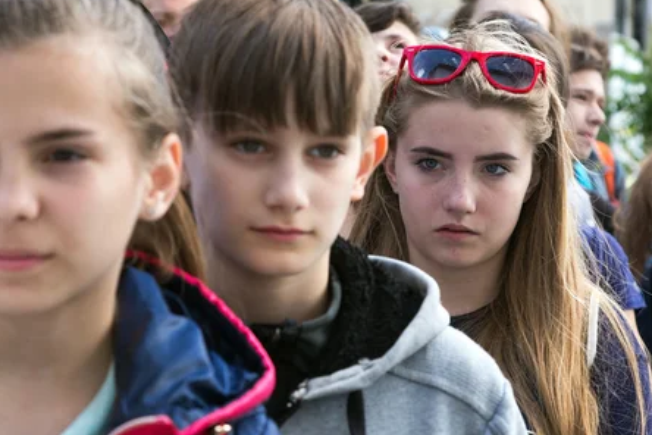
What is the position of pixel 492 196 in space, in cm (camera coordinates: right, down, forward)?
(38, -5, 309)

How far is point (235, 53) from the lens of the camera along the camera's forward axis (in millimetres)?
2190

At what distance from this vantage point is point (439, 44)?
3.28 m

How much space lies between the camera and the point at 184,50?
2270 mm

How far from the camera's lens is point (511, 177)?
3120mm

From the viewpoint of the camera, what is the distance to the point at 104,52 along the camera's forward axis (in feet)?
6.34

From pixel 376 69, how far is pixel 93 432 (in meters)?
0.81

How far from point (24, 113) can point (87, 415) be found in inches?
17.7

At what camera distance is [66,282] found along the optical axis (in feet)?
6.20

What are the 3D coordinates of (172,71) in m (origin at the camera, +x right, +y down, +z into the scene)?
(-0.26, -0.25, 2.27)

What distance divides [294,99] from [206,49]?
180mm

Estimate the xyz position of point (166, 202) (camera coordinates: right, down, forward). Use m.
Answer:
(-0.24, -0.02, 2.06)

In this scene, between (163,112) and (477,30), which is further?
(477,30)

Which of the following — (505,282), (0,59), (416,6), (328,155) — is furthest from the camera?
(416,6)

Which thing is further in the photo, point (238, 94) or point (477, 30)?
point (477, 30)

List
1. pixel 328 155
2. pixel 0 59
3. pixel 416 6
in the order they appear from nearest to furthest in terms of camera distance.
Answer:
pixel 0 59
pixel 328 155
pixel 416 6

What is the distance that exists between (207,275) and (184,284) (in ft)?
0.55

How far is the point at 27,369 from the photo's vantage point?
1971mm

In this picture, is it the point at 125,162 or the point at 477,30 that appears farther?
the point at 477,30

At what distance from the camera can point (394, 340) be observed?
2273 millimetres

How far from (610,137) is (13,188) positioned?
10.3m

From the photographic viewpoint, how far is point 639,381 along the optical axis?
10.2ft

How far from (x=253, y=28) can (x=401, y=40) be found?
9.13 feet
